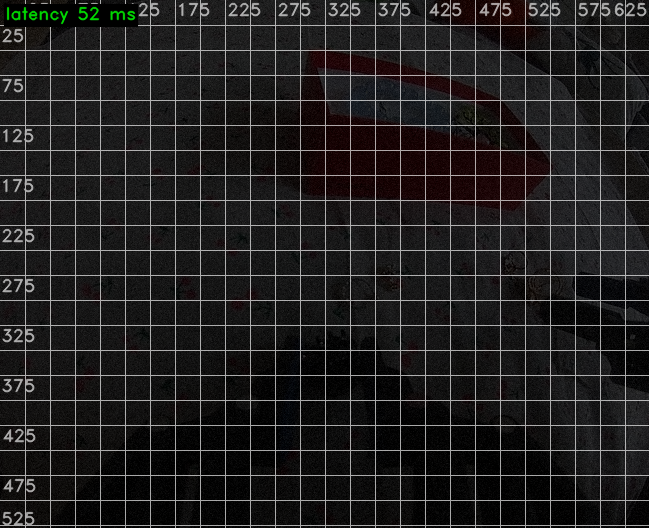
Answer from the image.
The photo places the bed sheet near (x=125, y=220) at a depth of 131 millimeters.
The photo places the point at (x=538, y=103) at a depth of 365 millimeters.
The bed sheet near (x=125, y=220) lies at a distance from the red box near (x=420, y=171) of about 167 millimeters.
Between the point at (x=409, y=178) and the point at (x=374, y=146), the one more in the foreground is the point at (x=374, y=146).
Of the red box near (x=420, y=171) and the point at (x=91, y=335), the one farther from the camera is the red box near (x=420, y=171).
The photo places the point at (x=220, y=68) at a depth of 217 millimeters.
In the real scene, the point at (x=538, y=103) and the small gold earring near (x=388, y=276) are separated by 503 millimeters, point to point.
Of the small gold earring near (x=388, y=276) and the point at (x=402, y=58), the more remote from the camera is the point at (x=402, y=58).
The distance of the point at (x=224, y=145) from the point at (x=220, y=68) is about 120 millimeters.
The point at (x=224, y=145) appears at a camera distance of 169 millimeters.
